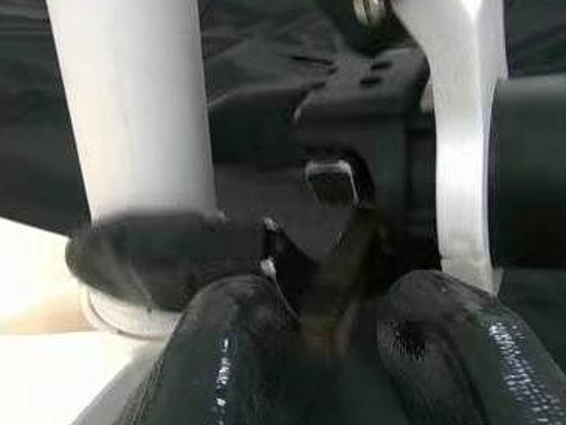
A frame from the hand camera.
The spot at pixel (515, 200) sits 5.2 in from the camera.
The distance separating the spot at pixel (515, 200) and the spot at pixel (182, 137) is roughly 3.2 in.
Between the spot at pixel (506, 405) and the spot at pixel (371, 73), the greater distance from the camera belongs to the spot at pixel (371, 73).
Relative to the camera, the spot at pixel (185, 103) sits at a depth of 6.3 in.
